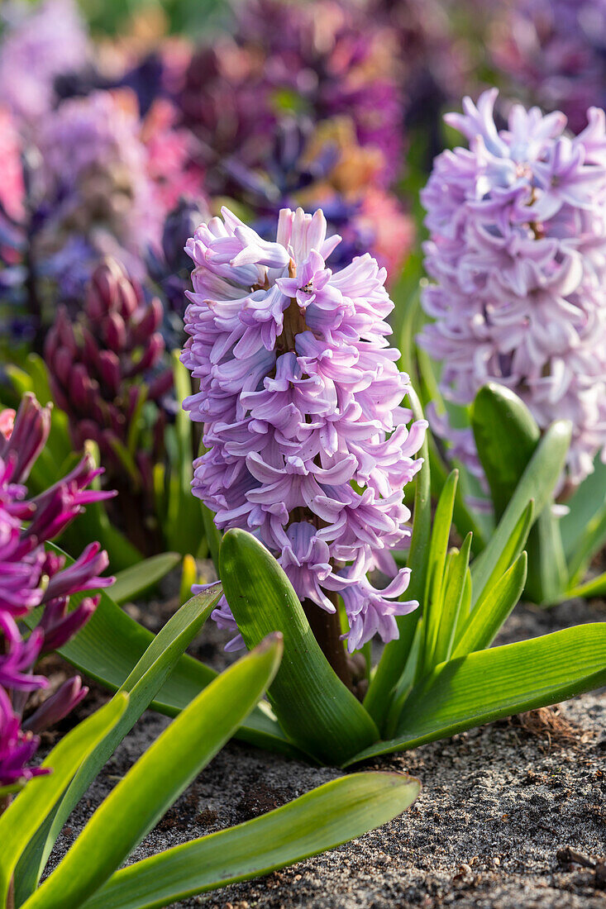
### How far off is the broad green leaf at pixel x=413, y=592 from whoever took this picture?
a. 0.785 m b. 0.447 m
b. 0.447 m

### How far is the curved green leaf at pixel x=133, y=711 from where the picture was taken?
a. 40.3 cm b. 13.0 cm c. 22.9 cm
a. 40.3 cm

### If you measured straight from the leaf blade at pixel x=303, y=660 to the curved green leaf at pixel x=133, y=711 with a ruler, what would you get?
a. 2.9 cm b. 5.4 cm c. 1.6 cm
b. 5.4 cm

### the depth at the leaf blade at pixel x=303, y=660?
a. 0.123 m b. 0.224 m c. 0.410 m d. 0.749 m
c. 0.410 m

